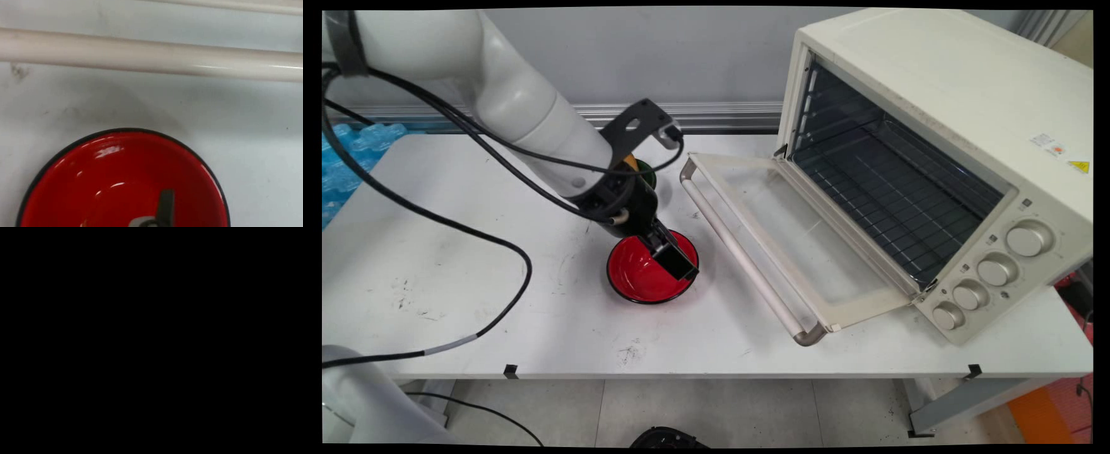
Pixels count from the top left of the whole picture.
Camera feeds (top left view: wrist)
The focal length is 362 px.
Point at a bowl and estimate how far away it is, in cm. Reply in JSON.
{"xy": [108, 194], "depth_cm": 32.0}
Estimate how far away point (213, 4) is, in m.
0.21
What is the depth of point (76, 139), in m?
0.33
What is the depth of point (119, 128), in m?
0.28
